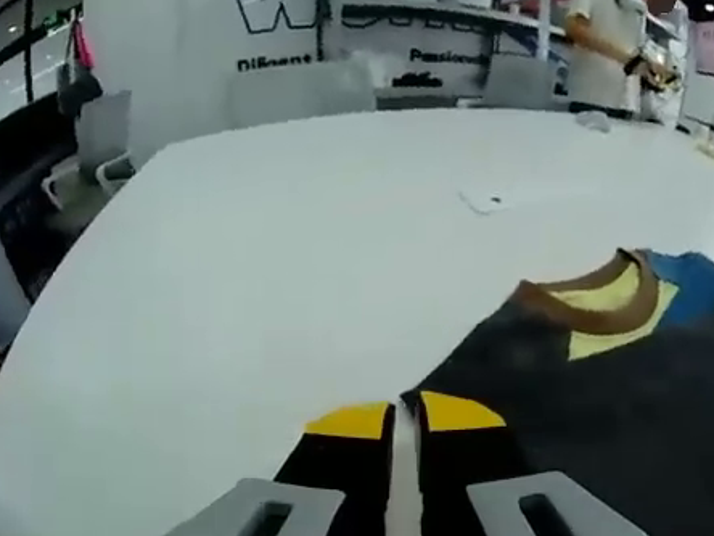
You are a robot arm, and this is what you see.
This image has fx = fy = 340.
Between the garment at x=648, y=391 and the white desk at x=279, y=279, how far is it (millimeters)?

approximately 240 millimeters

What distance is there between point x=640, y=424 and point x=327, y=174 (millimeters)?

approximately 399 millimeters

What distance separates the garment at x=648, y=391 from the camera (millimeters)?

approximately 117 millimeters

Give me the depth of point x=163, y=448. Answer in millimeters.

approximately 128 millimeters

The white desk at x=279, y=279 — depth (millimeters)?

approximately 236 millimeters

